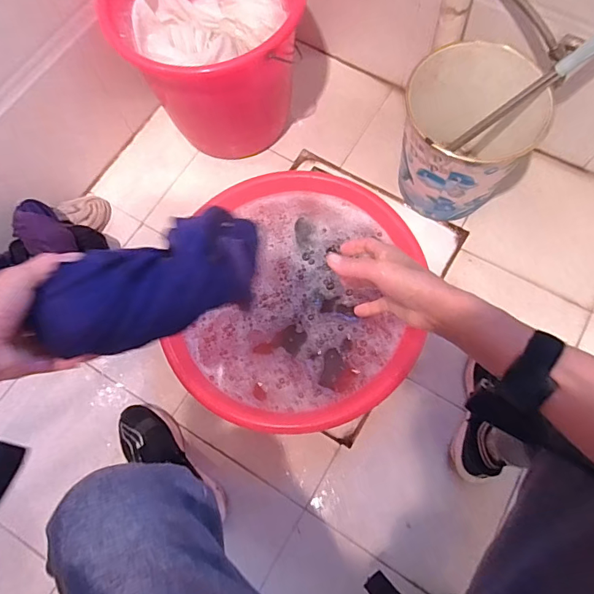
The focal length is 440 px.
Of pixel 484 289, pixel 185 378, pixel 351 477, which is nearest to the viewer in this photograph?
pixel 185 378

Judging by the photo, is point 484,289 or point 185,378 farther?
point 484,289

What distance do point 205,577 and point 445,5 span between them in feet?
3.00

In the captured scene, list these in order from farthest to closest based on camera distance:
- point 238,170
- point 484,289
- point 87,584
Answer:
point 238,170, point 484,289, point 87,584

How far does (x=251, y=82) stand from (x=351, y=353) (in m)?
0.56

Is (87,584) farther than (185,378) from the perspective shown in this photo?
No

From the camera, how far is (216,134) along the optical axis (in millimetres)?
1026

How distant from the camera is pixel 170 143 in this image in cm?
105.7

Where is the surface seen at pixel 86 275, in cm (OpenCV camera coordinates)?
(-17.0, -1.7, 36.4)

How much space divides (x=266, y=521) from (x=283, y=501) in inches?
1.81

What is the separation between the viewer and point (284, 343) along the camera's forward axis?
0.80 metres

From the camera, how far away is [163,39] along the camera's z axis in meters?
0.79

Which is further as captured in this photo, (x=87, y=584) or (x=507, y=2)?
(x=507, y=2)

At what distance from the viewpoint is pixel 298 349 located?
31.18 inches

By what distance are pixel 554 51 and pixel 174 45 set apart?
2.220ft

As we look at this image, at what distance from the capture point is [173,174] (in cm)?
104.6

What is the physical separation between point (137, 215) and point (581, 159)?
102.1cm

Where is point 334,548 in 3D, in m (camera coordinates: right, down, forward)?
(0.067, 0.447, 0.783)

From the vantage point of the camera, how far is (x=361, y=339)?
79.3cm

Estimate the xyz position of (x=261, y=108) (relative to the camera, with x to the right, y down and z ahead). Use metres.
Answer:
(-0.077, -0.410, 0.970)

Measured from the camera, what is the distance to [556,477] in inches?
15.51

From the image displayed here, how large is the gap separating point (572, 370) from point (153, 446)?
666 millimetres

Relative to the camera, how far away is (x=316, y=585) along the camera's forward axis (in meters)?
0.76
